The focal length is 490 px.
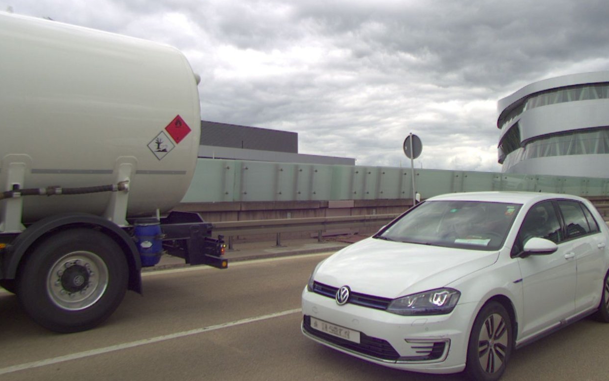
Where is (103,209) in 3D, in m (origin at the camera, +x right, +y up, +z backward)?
(-2.43, -0.23, -6.01)

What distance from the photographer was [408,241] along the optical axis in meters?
4.68

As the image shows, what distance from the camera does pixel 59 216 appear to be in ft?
19.1

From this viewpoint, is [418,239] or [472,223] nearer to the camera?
[418,239]

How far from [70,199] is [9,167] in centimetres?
78

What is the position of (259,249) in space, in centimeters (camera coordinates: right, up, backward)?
(-96, -124, -1068)

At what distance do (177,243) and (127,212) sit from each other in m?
0.73

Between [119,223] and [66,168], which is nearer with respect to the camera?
[66,168]

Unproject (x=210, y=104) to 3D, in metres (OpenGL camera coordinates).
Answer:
(-1.18, 1.05, -6.22)

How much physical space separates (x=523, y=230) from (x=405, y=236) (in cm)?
111

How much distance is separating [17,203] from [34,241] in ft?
2.10

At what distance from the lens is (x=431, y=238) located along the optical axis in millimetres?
4627

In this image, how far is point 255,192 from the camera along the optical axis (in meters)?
12.6

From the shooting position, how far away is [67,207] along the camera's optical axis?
5666 millimetres

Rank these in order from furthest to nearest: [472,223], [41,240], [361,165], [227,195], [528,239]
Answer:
[361,165], [227,195], [472,223], [41,240], [528,239]

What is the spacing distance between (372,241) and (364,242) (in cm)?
8

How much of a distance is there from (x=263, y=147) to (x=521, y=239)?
75.9 meters

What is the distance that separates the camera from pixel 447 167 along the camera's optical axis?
17.5 m

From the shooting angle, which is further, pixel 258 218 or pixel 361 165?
pixel 361 165

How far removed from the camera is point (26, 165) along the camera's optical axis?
16.4 ft

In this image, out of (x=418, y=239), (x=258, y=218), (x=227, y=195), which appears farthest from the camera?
(x=227, y=195)

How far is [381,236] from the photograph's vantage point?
510 cm

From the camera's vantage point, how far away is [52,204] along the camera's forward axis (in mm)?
5312
